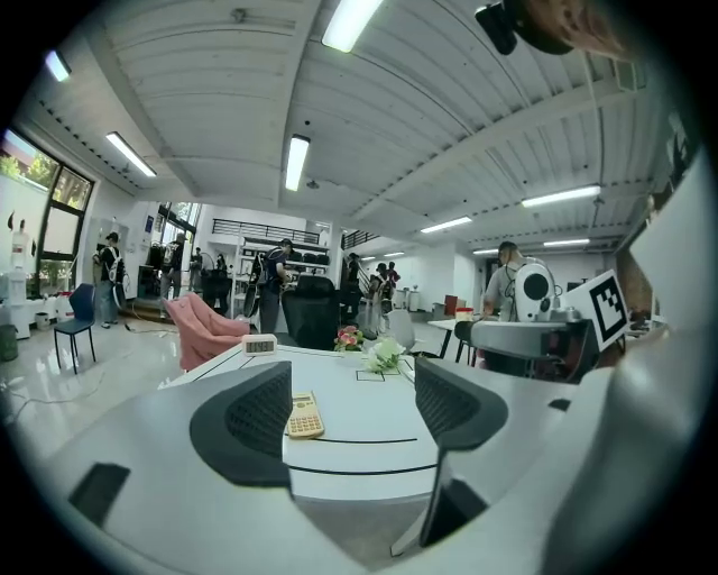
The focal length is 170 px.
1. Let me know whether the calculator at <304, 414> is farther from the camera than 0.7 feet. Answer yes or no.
yes
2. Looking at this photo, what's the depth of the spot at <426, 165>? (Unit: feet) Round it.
7
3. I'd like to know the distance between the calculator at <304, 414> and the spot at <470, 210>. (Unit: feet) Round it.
14
